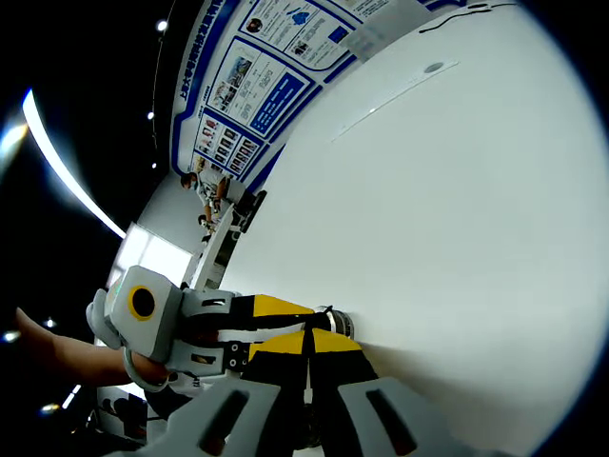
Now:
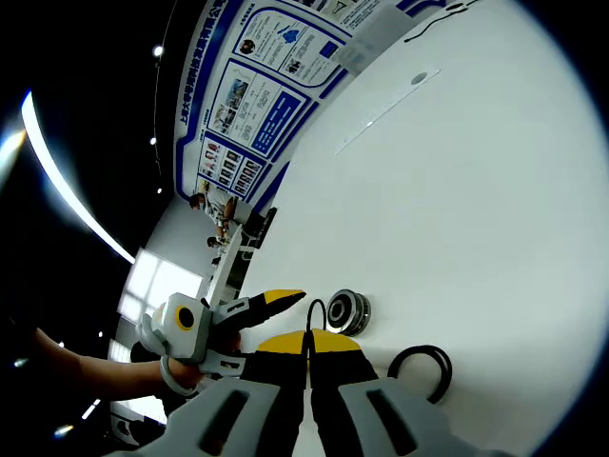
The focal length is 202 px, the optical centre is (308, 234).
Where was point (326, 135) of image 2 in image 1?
[325, 120]
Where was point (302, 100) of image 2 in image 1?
[305, 83]
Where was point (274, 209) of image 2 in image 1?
[264, 193]
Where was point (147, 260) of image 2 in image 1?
[138, 235]
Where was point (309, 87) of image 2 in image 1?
[314, 70]
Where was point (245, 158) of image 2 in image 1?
[242, 137]
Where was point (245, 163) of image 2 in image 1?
[242, 142]
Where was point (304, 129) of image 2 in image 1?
[305, 112]
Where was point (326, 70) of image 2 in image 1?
[334, 55]
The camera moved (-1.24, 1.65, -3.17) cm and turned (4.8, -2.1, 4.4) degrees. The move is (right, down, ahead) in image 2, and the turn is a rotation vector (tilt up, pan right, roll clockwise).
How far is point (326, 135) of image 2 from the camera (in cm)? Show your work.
Match in image 1: (325, 120)
Lens distortion: too large to triangulate
Depth: about 58.8 cm
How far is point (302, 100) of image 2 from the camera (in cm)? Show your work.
Match in image 1: (305, 83)
Lens distortion: too large to triangulate
Depth: about 187.4 cm
